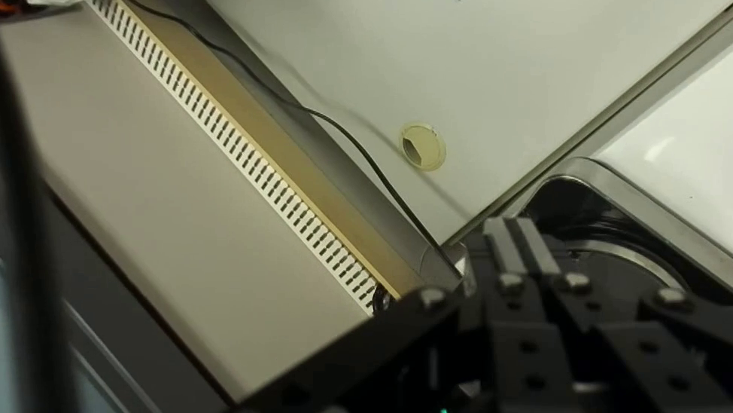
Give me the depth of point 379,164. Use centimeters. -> 82.5
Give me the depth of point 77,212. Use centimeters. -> 64.0
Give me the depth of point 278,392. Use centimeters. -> 9.4
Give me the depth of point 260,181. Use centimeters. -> 75.1
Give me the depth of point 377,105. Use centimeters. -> 78.5
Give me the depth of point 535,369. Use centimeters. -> 9.0
